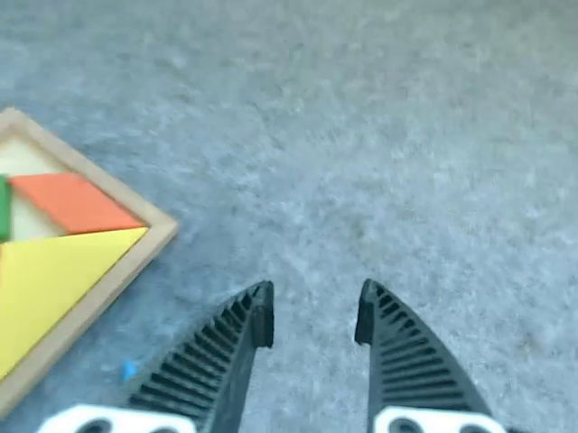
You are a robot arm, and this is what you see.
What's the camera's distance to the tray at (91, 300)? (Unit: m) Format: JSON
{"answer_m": 0.192}
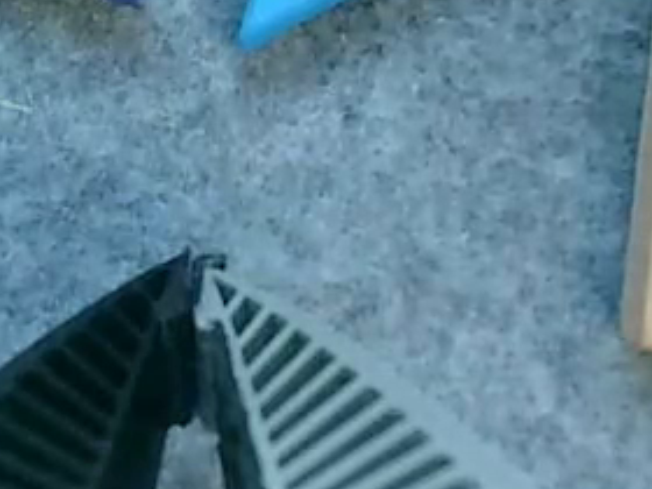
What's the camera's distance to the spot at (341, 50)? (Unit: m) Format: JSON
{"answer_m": 0.133}
